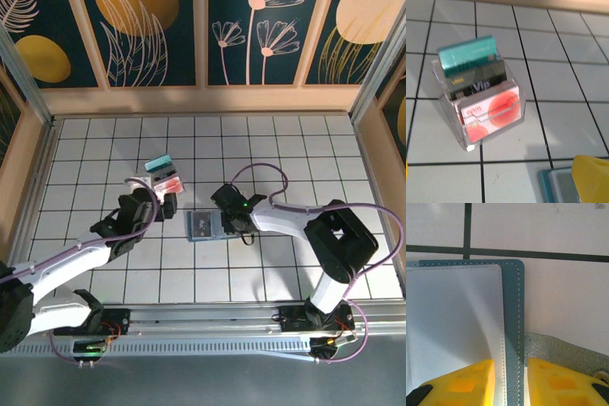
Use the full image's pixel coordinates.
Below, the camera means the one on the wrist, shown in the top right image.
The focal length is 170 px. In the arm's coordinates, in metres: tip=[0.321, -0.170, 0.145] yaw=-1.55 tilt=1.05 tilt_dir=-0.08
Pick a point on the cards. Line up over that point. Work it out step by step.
Cards: at (479, 84)
Spot straight below the gripper: (470, 189)
Gap right in the picture ≈ 0.002 m
Gap up in the picture ≈ 0.126 m
Picture right, in the arm's axes = (cos(yaw), sin(yaw)) = (cos(-1.55), sin(-1.55)) = (0.021, -1.000)
Picture up, in the arm's axes = (-sin(yaw), cos(yaw)) = (1.000, 0.021)
Move = gap right × picture right + gap up × picture up = 0.002 × (0.021, -1.000) + 0.126 × (1.000, 0.021) = (0.126, 0.001) m
New position = tip + move = (0.321, -0.170) + (0.126, 0.001) = (0.447, -0.169) m
Distance to move = √(0.126² + 0.001²) = 0.126 m
Already lined up (within 0.02 m)? 0.126 ≥ 0.02, so no
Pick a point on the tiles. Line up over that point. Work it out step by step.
Tiles: at (572, 84)
Spot straight below the gripper: (470, 189)
Gap right in the picture ≈ 0.188 m
Gap up in the picture ≈ 0.184 m
Picture right, in the arm's axes = (cos(yaw), sin(yaw)) = (cos(-1.55), sin(-1.55)) = (0.021, -1.000)
Picture up, in the arm's axes = (-sin(yaw), cos(yaw)) = (1.000, 0.021)
Move = gap right × picture right + gap up × picture up = 0.188 × (0.021, -1.000) + 0.184 × (1.000, 0.021) = (0.188, -0.184) m
New position = tip + move = (0.321, -0.170) + (0.188, -0.184) = (0.509, -0.354) m
Distance to move = √(0.188² + (-0.184)²) = 0.263 m
Already lined up (within 0.02 m)? 0.263 ≥ 0.02, so no
